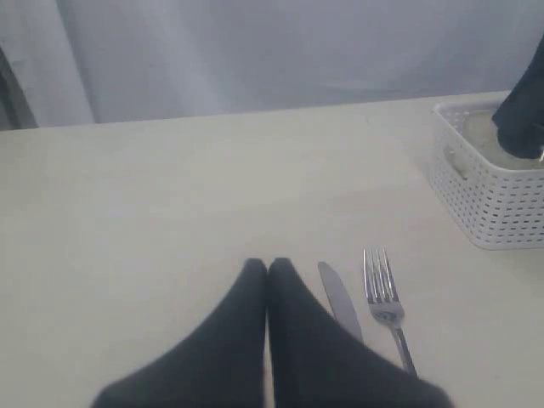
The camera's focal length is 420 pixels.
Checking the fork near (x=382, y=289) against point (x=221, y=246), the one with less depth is the fork near (x=382, y=289).
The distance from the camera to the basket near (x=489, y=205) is 37.0 centimeters.
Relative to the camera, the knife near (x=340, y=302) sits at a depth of 34.7 centimeters.
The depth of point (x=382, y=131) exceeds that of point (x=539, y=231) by 23.1 centimeters.
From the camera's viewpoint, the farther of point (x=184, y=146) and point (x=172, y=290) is point (x=184, y=146).
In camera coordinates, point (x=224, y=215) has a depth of 45.4 centimeters.
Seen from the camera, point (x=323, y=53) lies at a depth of 72.2 centimeters.
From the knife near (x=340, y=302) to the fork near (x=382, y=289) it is 3.9 centimeters.
